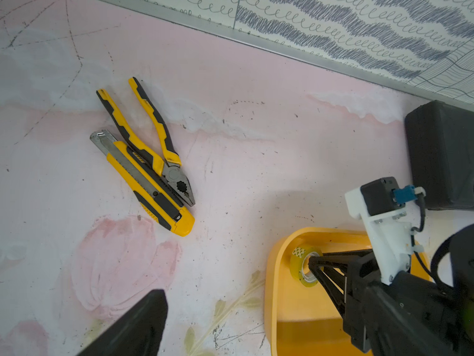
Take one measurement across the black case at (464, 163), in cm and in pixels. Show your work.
True size ≈ 18.3 cm
Endpoints: (456, 107), (472, 210)
Apparent size = √((472 − 456)² + (210 − 107)²) = 104 px
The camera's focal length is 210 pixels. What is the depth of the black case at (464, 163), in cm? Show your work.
Distance = focal length × true size / apparent size = 210 × 18.3 / 104 = 37.0 cm
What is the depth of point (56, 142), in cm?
24.8
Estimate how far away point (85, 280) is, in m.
0.232
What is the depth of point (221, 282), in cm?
27.5
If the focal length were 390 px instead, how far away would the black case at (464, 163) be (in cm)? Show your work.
Distance = focal length × true size / apparent size = 390 × 18.3 / 104 = 68.6 cm
